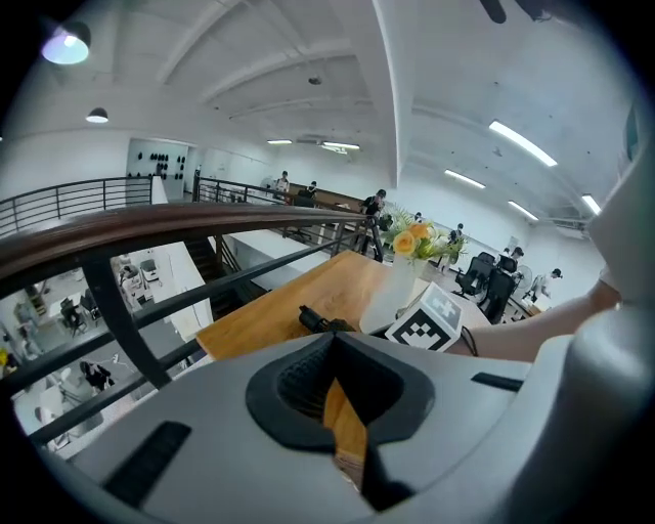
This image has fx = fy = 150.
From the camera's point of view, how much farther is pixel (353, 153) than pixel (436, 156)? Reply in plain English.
I'd say 152 centimetres.
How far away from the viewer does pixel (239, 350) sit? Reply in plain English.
The camera is 25 centimetres from pixel (239, 350).
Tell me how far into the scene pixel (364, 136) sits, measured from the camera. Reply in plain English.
Its depth is about 421 centimetres.
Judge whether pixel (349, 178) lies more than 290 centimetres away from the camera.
Yes
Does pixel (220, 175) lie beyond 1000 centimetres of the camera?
No
